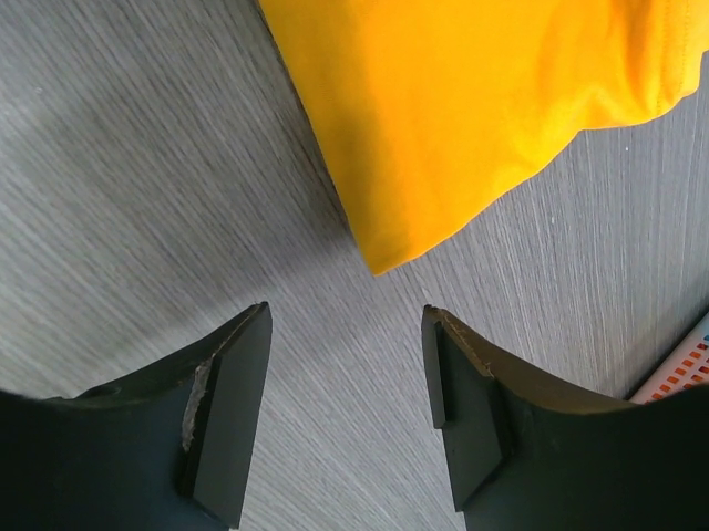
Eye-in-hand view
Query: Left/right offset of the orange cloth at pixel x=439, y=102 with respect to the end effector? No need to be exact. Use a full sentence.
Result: Relative to the jaws, the side-to-side position of the orange cloth is 31 mm to the right.
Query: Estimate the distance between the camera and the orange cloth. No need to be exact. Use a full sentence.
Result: Measured from the camera, the orange cloth is 151 mm away.
